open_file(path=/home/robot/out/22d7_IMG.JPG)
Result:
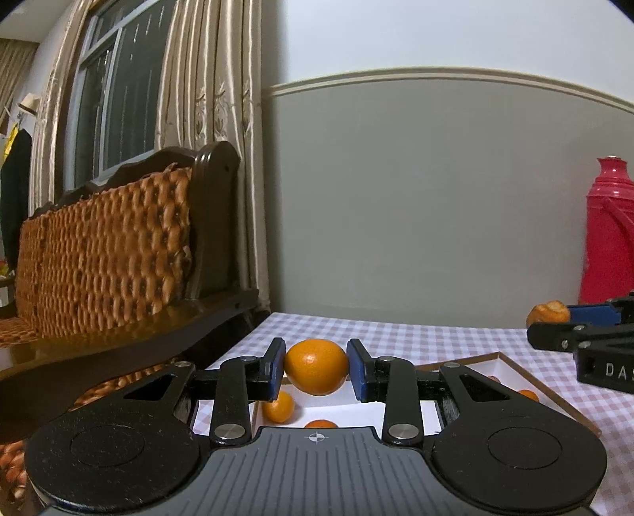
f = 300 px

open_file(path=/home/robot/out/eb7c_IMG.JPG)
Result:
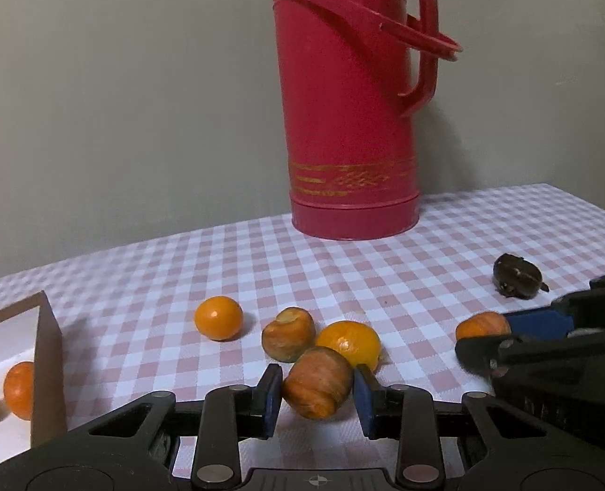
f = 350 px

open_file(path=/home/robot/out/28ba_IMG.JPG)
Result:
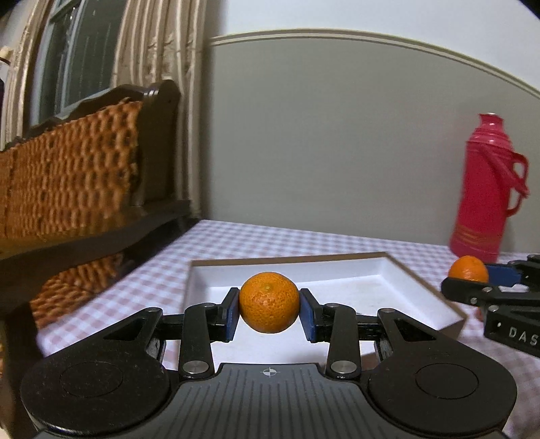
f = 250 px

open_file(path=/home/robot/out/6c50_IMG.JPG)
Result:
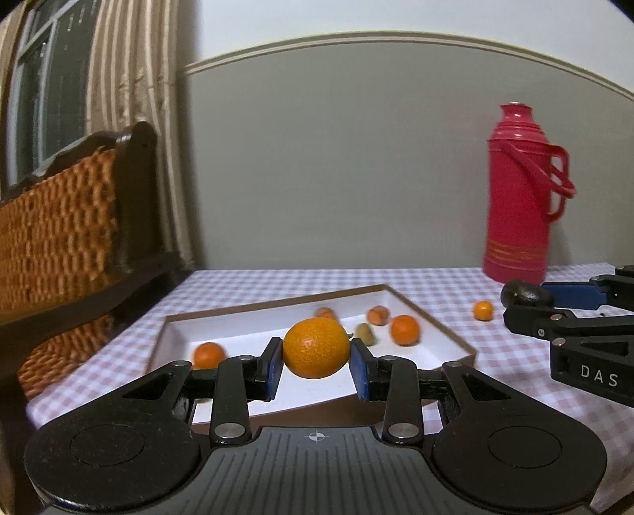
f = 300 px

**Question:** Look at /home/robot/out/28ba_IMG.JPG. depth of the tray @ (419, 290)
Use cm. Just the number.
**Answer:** 32.4

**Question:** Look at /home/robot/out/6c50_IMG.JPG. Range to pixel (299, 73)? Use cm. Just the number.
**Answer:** 57.7

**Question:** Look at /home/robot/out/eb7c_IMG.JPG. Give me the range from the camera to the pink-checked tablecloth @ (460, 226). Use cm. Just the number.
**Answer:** 37.7

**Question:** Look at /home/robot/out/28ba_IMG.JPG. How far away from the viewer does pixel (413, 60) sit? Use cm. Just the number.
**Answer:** 47.8

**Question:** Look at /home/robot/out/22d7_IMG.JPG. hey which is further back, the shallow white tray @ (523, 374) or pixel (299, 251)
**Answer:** pixel (299, 251)

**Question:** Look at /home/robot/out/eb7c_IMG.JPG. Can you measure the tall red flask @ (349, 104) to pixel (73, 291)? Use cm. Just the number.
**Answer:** 34.8

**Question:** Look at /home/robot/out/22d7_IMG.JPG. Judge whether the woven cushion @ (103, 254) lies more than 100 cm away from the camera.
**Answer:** no

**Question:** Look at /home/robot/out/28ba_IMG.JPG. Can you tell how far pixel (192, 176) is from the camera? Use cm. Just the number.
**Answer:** 67.1

